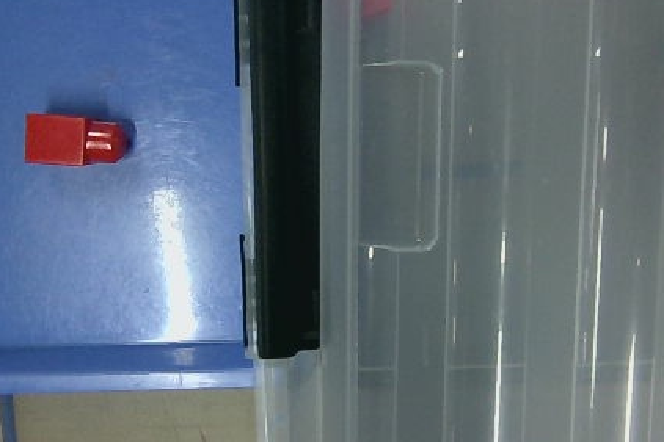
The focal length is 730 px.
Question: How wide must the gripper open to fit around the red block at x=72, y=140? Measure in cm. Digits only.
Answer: 3.0

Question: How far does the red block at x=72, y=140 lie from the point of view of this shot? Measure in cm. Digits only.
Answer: 45.5

